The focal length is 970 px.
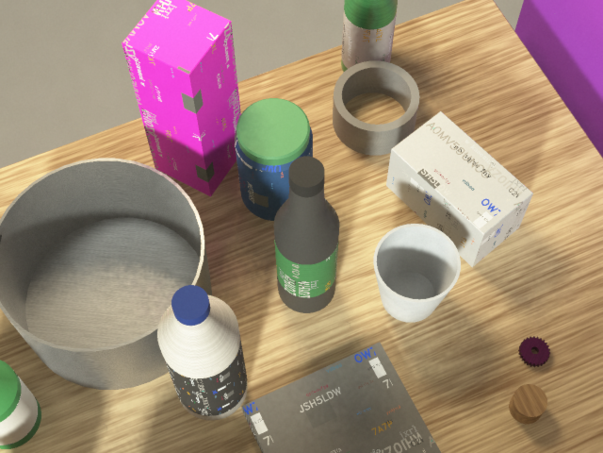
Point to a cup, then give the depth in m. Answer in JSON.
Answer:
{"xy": [415, 270], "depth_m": 1.003}

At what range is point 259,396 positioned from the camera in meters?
0.948

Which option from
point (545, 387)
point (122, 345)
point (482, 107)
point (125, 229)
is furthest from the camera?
point (482, 107)

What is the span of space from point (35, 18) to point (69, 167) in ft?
3.846

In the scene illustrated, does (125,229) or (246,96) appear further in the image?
(246,96)

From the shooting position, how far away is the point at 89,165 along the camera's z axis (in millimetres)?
945

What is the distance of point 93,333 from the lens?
975mm

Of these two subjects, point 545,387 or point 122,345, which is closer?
point 122,345

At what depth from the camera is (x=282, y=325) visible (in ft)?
3.224

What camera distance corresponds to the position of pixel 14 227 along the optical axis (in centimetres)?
93.6

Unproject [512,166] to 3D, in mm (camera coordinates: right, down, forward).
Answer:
(233, -66, 1069)

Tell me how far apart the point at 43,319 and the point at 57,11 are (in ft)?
3.888

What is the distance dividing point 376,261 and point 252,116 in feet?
0.613

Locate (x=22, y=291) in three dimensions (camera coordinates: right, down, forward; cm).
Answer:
(-28.3, 6.5, 97.9)

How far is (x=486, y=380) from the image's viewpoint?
954mm

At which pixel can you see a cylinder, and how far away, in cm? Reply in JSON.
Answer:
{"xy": [528, 404], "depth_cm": 91.9}

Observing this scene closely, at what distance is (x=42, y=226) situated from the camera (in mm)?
982

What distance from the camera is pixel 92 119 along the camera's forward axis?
1.883m

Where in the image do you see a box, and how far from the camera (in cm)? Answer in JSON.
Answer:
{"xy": [187, 91], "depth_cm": 88.4}

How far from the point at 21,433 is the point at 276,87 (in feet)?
1.564
